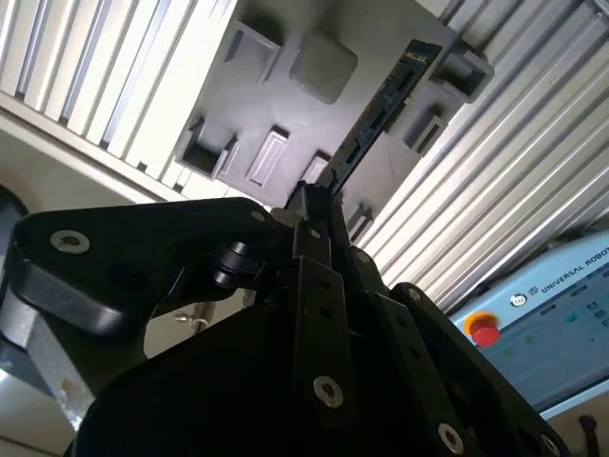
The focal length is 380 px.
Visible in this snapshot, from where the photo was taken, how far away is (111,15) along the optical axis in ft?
1.018

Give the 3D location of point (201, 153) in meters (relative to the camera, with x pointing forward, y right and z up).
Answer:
(0.347, -0.094, 0.068)

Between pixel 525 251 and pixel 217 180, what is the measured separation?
0.340m

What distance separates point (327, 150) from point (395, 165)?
6.6cm

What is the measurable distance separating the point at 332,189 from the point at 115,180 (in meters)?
0.304

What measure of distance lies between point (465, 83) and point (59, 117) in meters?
0.369

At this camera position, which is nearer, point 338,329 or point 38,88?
point 338,329

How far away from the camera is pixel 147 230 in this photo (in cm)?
8.4

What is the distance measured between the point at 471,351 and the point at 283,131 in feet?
0.932

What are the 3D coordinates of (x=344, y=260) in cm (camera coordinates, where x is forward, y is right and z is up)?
(12.3, 1.3, -1.1)

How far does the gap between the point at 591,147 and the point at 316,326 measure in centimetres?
39.8

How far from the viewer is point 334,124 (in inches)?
13.49

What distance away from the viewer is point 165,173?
377 millimetres

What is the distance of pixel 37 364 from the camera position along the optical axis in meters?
0.068

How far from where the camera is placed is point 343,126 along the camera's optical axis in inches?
13.50

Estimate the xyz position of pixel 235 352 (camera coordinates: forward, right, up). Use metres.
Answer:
(0.071, -0.013, -0.024)

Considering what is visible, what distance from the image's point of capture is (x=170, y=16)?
0.310 m

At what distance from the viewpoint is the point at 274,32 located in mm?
308

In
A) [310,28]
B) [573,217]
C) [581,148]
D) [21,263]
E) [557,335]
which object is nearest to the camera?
[21,263]

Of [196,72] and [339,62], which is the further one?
[196,72]

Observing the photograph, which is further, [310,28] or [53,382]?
[310,28]

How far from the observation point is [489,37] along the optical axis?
0.312 metres

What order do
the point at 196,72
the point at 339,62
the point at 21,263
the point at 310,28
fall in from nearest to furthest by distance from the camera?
1. the point at 21,263
2. the point at 339,62
3. the point at 310,28
4. the point at 196,72
